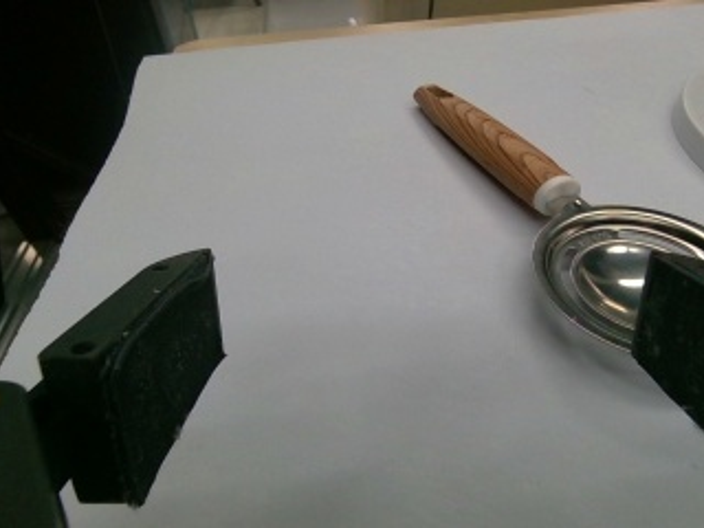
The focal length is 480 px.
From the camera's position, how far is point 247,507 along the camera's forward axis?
0.122m

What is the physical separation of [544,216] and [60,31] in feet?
3.937

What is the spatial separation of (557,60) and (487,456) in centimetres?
28.8

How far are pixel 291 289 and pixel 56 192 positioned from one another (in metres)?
1.319

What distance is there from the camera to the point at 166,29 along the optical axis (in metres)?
1.291

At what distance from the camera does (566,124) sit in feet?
0.827

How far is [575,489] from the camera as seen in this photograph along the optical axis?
0.117m

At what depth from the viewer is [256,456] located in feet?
0.432

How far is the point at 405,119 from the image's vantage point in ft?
0.869

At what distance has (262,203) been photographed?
0.708 ft

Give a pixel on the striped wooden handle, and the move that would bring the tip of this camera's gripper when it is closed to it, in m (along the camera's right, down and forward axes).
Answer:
[496, 150], offset (0.047, -0.051, 0.094)

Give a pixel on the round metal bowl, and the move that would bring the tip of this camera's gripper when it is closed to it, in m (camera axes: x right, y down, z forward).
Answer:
(632,265), offset (0.079, -0.002, 0.045)

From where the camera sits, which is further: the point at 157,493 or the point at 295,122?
the point at 295,122

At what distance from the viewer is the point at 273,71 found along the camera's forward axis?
327 millimetres

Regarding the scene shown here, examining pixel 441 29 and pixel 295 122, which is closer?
pixel 295 122

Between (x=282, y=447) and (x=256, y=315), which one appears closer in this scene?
(x=282, y=447)

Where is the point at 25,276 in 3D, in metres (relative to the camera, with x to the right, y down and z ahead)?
(-0.782, 0.029, 1.183)

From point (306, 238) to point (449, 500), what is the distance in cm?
11.3

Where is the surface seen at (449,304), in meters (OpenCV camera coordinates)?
(0.034, 0.014, 0.165)
